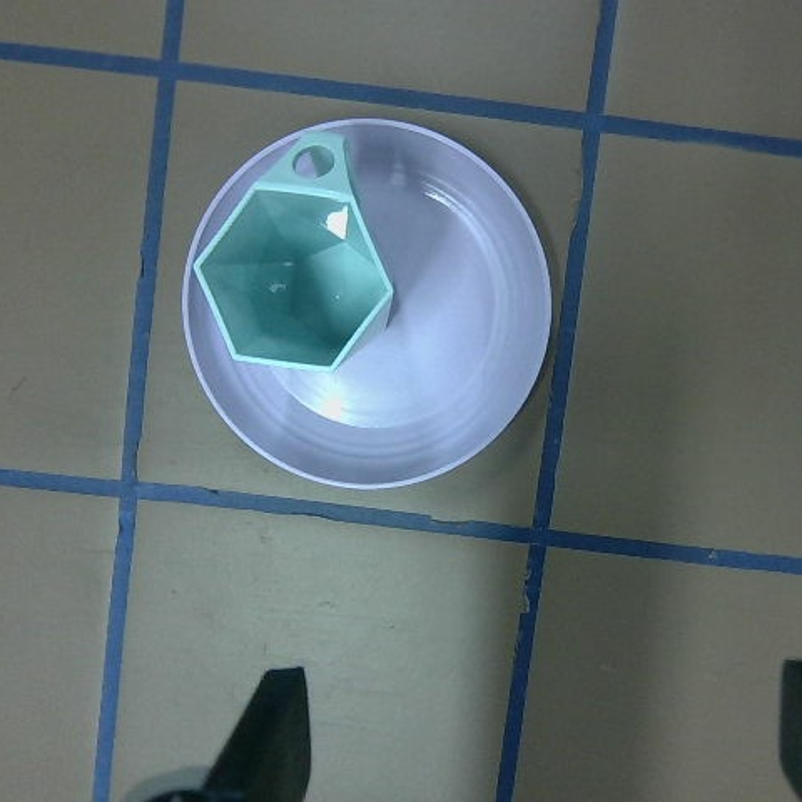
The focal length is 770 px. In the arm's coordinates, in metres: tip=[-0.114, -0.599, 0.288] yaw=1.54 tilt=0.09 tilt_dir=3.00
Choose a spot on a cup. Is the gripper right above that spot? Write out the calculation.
Cup: at (293, 276)
Where the gripper would land: (500, 489)
Offset right in the image ≈ -0.115 m
Offset up in the image ≈ 0.126 m
Image right, in the arm's axes = (cos(yaw), sin(yaw)) = (cos(1.54), sin(1.54)) = (0.031, 1.000)
Image up, in the arm's axes = (-sin(yaw), cos(yaw)) = (-1.000, 0.031)
Move = offset right · image right + offset up · image up = -0.115 · (0.031, 1.000) + 0.126 · (-1.000, 0.031) = (-0.130, -0.111) m
Target = tip + move = (-0.114, -0.599) + (-0.130, -0.111) = (-0.244, -0.710) m
Length of the move = √((-0.130)² + (-0.111)²) = 0.171 m
Lined up (within 0.02 m)? 0.171 ≥ 0.02, so no
